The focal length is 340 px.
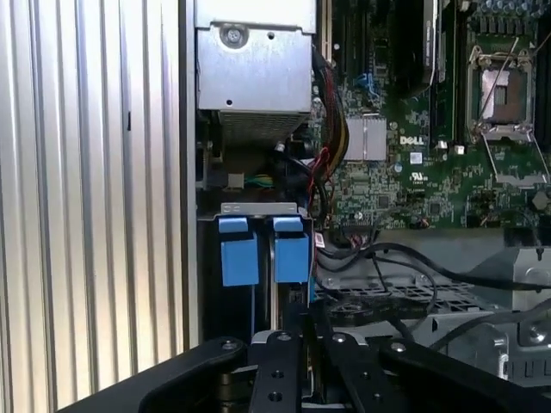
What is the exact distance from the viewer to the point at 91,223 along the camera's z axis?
1.047 ft

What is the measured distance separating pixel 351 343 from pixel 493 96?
37.1 centimetres

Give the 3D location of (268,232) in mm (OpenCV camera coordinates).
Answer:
(-4, 13, 205)

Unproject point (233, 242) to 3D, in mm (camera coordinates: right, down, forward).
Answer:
(-23, 18, 195)

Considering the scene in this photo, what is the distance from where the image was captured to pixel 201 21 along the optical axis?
17.4 cm

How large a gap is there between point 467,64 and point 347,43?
0.132 metres

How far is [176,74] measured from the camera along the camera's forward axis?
331 millimetres

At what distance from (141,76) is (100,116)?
55 millimetres

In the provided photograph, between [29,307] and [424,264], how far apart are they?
39.4cm

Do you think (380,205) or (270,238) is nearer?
(270,238)

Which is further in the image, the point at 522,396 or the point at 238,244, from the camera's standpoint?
the point at 238,244

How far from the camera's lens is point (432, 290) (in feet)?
1.122

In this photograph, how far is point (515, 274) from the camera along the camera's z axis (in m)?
0.283

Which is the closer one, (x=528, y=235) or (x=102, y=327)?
(x=102, y=327)

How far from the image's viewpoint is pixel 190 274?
18.2cm

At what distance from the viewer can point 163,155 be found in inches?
12.98

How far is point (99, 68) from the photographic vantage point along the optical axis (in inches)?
12.50

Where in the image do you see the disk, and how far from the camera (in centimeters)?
(291, 258), 20.0 centimeters
